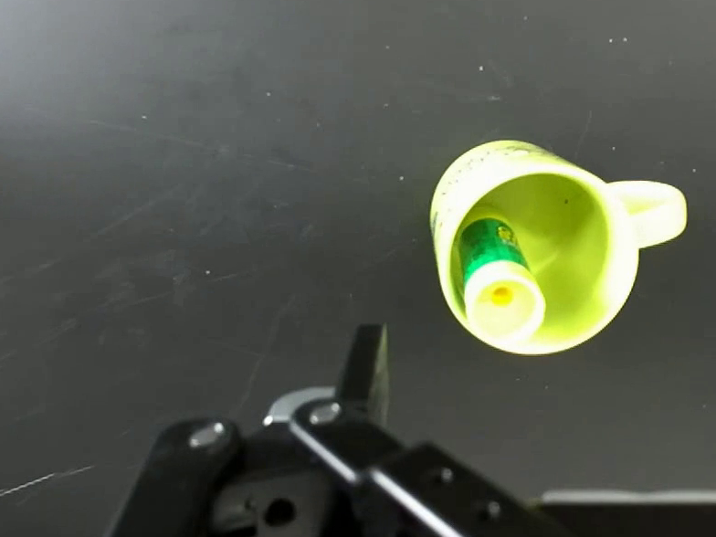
**Guess how far point (708, 415) is from the lens. In centimetres, please. Leave out the unit.**
40.6

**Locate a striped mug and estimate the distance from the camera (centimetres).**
no striped mug in view

**how about the mug located at (573, 245), is it farther than 18 centimeters from the camera**
yes

